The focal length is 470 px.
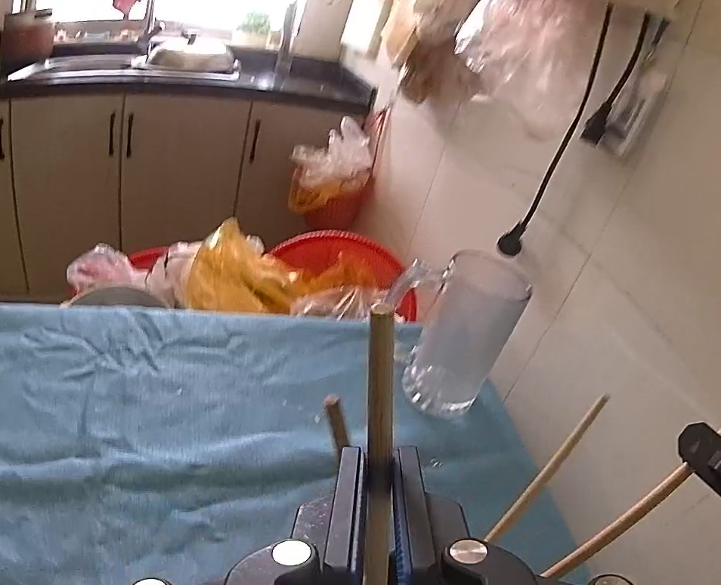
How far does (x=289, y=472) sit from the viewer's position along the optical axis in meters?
0.354

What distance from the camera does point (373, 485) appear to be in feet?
0.369

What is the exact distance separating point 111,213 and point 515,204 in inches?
46.04

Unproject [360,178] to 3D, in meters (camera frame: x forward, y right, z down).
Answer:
(1.189, 0.000, -0.298)

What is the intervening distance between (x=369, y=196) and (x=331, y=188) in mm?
129

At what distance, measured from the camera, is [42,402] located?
0.334 meters

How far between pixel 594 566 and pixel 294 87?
52.86 inches

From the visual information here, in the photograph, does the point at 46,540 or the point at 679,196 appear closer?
the point at 46,540

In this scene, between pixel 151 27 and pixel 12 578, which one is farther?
pixel 151 27

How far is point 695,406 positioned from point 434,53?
78.0 cm

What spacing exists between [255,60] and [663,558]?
1814 millimetres

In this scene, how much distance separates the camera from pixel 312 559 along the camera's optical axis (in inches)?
2.91

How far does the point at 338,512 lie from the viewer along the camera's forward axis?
0.292 ft

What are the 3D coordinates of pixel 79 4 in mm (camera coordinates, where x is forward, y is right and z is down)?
(1326, -1107, -1170)

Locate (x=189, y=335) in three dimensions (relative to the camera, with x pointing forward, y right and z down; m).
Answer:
(0.454, -0.176, 0.041)

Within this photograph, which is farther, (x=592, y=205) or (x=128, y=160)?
(x=128, y=160)

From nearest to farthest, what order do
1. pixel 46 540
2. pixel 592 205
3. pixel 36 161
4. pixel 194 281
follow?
pixel 46 540
pixel 592 205
pixel 194 281
pixel 36 161

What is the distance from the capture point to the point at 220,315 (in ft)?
1.612

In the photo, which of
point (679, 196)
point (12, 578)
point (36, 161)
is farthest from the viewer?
point (36, 161)

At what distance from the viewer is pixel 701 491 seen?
0.334 m

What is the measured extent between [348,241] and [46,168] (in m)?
0.977

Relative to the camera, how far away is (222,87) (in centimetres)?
116.5

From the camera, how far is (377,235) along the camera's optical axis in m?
1.182
